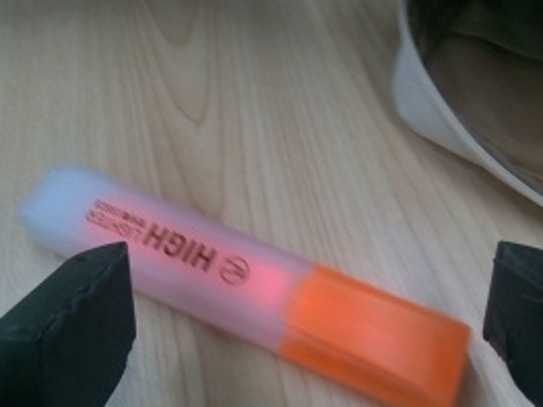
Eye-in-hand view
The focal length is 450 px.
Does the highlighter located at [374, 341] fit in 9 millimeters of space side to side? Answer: no
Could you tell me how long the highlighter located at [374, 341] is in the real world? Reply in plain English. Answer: At its longest, the highlighter located at [374, 341] measures roughly 11.7 centimeters.
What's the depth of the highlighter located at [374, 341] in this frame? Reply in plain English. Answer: The highlighter located at [374, 341] lies at roughly 9.9 centimeters from the camera.
